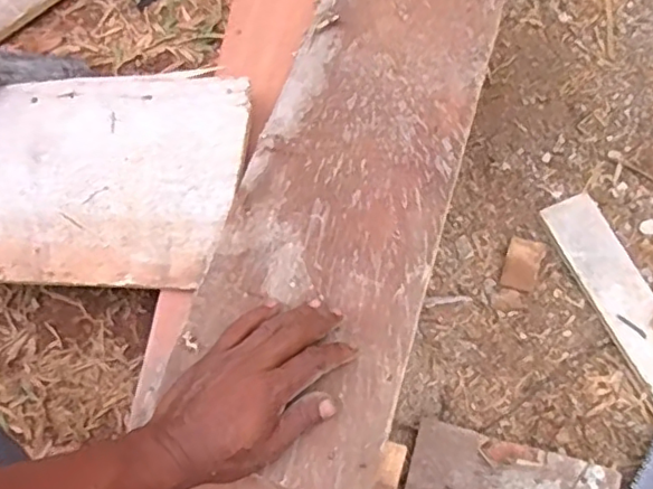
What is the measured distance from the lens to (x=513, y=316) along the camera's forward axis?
0.70 m

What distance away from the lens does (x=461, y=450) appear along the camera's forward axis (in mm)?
628

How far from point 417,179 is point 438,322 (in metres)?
0.20

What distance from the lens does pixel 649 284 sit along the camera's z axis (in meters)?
0.70

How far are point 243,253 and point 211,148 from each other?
0.377 ft

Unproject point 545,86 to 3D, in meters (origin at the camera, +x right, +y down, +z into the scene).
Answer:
(0.271, -0.195, 0.800)

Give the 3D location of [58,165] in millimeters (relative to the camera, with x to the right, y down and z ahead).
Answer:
(-258, -76, 623)

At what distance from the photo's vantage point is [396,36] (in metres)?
0.64

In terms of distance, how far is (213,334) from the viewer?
512mm

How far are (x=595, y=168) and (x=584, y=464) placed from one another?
0.34 m

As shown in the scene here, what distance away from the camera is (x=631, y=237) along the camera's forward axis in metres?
0.72

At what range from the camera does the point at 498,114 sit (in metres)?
0.78

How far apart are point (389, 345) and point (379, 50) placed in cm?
29.5

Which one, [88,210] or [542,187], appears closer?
[88,210]

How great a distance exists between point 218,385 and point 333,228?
0.558ft

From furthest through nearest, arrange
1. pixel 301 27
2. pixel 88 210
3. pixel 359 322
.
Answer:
pixel 301 27 → pixel 88 210 → pixel 359 322

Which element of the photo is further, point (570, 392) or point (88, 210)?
point (570, 392)

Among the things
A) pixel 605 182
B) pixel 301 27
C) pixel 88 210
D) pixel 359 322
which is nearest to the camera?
pixel 359 322

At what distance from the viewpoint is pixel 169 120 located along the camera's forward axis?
2.020 feet

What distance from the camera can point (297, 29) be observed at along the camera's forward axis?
0.66m

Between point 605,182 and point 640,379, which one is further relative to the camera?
point 605,182

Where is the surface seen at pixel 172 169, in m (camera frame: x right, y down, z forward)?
(-0.142, -0.069, 0.598)

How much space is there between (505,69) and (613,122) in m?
0.14
